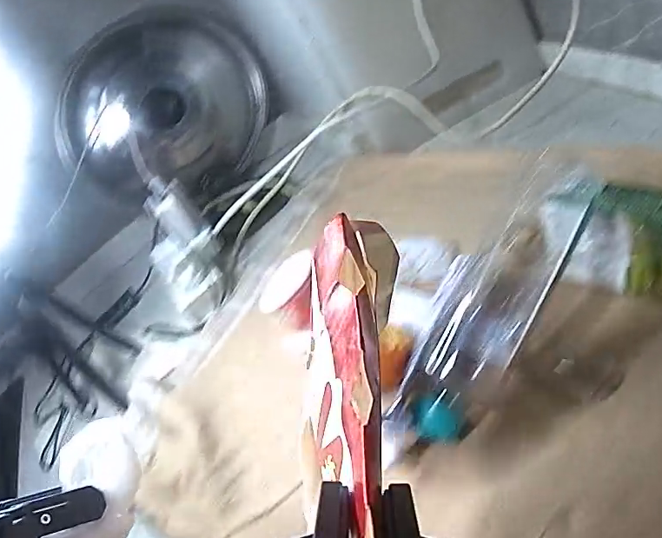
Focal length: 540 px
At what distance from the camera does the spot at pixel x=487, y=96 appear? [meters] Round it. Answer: ~0.67 m
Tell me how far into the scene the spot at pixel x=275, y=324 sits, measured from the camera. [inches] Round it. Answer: ~19 in
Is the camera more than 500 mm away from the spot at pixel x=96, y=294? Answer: yes
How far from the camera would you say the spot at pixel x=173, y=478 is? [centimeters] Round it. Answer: ~39 cm
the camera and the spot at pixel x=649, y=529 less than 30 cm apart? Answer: yes
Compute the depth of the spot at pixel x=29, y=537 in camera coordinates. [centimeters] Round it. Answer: ~21 cm
